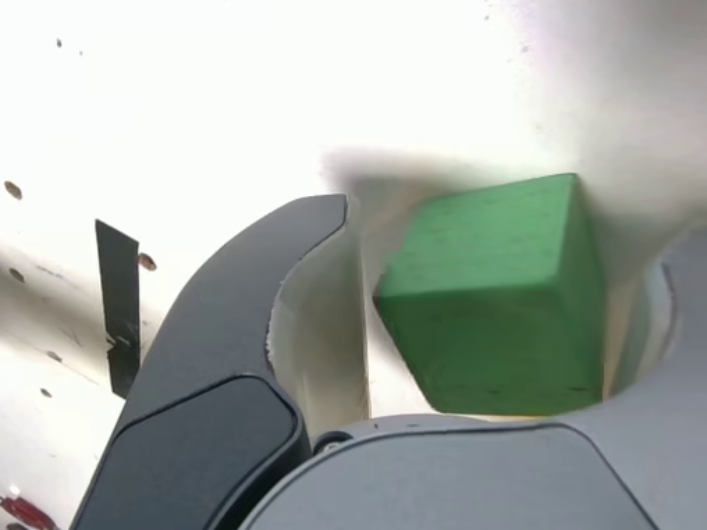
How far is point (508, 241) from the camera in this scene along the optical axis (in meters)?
0.112

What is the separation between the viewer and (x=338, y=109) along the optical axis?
0.139 m

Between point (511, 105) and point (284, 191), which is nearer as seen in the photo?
point (511, 105)

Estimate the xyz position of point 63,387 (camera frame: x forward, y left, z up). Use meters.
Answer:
(0.347, 0.186, -0.078)

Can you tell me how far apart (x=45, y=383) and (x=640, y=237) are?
14.37 inches

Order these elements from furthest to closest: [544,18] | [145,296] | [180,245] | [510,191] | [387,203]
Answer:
1. [145,296]
2. [180,245]
3. [387,203]
4. [510,191]
5. [544,18]

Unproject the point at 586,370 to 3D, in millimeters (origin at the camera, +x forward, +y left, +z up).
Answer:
(108, -47, -21)

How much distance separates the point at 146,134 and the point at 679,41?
14.6 cm

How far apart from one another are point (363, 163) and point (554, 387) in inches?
2.91

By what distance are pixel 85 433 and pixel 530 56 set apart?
398mm

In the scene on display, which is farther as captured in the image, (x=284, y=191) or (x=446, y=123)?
(x=284, y=191)

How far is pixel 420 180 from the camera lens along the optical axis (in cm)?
14.4

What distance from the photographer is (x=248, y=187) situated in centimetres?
17.0

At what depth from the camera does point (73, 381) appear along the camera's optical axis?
335 millimetres

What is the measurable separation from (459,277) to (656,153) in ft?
0.170

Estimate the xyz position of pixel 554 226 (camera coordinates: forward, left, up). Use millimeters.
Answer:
(109, -40, 8)

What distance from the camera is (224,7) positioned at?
0.435 feet

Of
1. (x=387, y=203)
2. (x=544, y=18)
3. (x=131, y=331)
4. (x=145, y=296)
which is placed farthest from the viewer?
(x=131, y=331)

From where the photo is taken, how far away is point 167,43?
0.481 ft

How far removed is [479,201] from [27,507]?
753 millimetres

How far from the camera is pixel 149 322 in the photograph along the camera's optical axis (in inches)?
9.79

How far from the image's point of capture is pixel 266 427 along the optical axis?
0.223ft

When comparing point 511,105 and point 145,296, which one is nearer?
point 511,105
